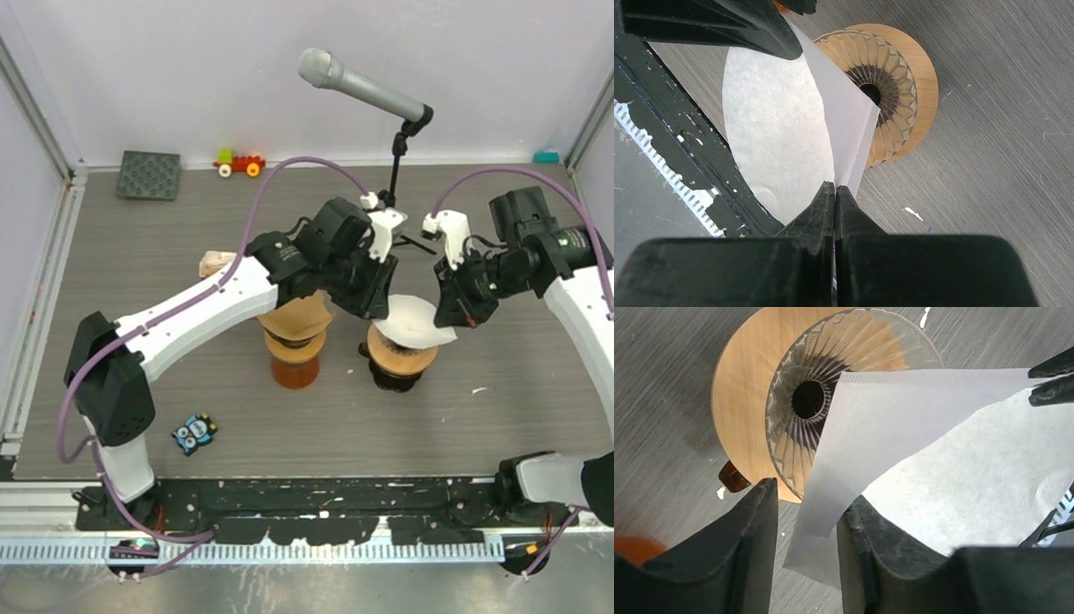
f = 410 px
Still short of the dripper at column 864, row 337 after the jaws advance 20 cm straight ahead? (yes/no)
No

Say whether the arm needs to shift left or right to align with the dripper at column 864, row 337.
right

